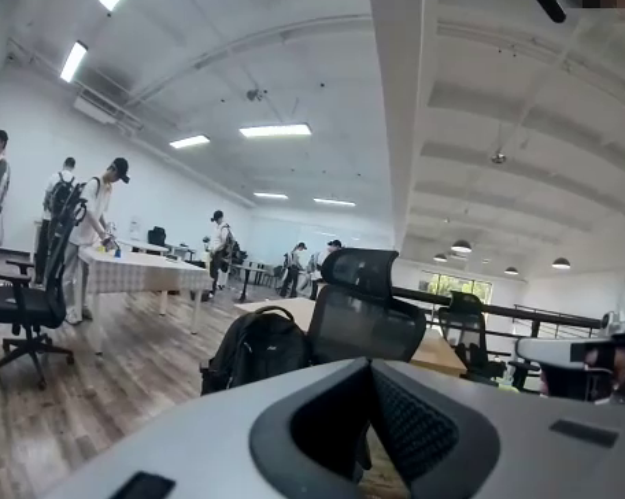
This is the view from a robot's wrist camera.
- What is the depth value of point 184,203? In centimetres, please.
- ~587.7 centimetres.
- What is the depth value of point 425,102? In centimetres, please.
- ~230.8 centimetres.
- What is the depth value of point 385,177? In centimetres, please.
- ~533.0 centimetres.
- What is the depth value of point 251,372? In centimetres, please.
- ~64.6 centimetres.
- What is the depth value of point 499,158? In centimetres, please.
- ~192.5 centimetres.
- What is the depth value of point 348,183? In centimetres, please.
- ~644.1 centimetres.
